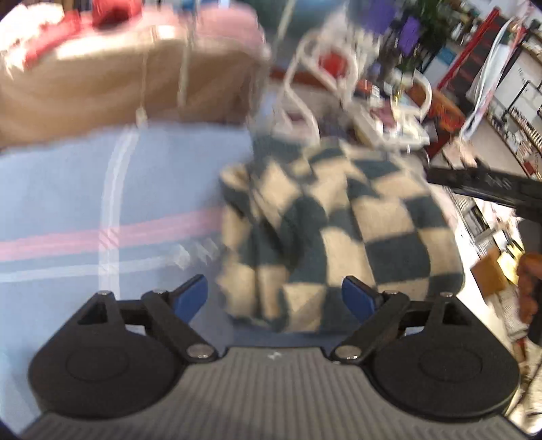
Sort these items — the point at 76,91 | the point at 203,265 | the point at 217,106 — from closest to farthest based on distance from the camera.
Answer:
the point at 203,265, the point at 76,91, the point at 217,106

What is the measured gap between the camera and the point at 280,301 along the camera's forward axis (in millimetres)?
167

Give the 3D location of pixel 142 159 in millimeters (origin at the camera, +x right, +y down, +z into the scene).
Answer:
(-223, -102, 380)

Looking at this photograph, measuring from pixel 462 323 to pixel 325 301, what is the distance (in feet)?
0.34

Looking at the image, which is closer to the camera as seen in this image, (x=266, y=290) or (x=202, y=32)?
(x=266, y=290)

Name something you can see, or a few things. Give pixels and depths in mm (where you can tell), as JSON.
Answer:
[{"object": "small checked garment", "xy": [339, 230], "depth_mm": 189}, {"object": "white wire rack", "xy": [315, 87]}]

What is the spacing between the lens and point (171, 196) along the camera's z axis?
0.36m

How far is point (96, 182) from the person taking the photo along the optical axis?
0.32 metres

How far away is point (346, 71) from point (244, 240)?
0.71 metres

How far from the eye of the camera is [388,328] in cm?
6.9

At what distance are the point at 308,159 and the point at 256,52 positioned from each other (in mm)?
965

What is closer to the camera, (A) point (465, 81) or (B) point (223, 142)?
(B) point (223, 142)

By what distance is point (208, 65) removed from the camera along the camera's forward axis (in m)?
0.89

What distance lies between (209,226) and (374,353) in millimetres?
318

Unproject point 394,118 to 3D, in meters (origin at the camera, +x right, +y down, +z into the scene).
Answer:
(0.421, -0.348, 0.750)

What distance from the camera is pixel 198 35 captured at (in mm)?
765

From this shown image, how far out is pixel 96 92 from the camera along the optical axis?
75.8 centimetres

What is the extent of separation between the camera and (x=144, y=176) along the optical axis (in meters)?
0.36
